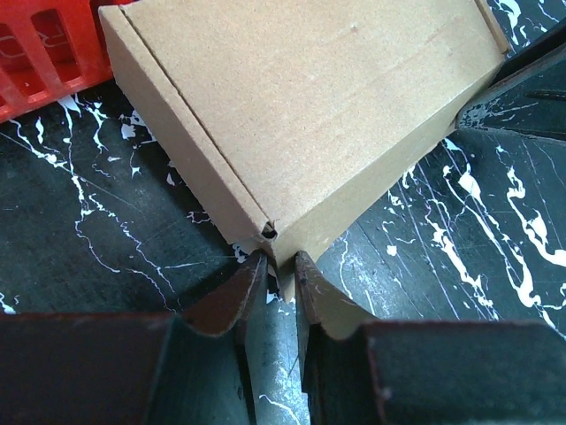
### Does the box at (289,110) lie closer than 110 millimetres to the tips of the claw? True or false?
True.

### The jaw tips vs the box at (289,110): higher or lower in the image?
Lower.

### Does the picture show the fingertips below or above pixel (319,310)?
Above.

